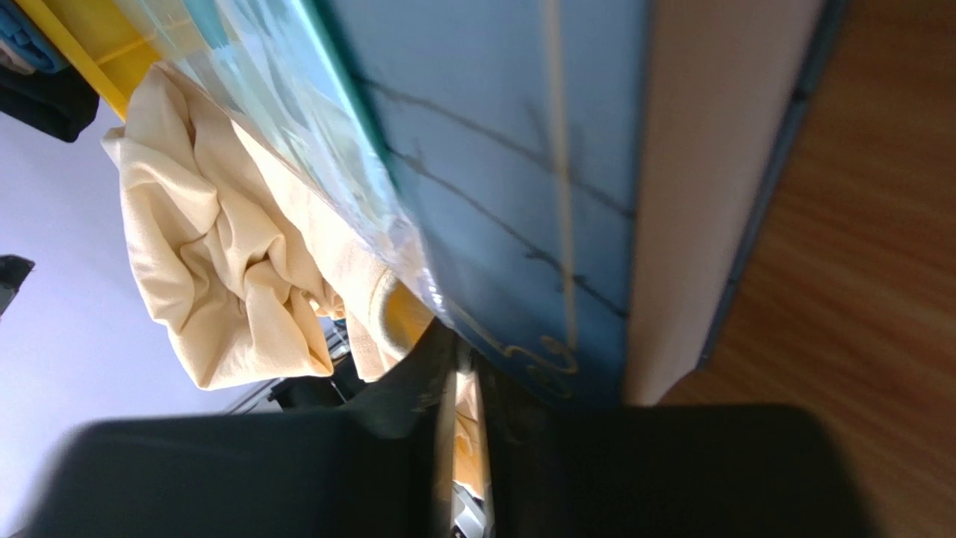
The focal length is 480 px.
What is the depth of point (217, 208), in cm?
27.2
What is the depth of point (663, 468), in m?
0.032
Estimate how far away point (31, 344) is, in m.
0.668
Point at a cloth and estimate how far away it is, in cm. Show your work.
Position in the image: (51, 101)
Edge pixels: (49, 75), (49, 134)
Span in the image = 134 − 75 = 59 px
True span ≈ 3.7 cm
Depth = focal length × true span ÷ span in the image = 480 × 3.7 ÷ 59 = 30.1 cm
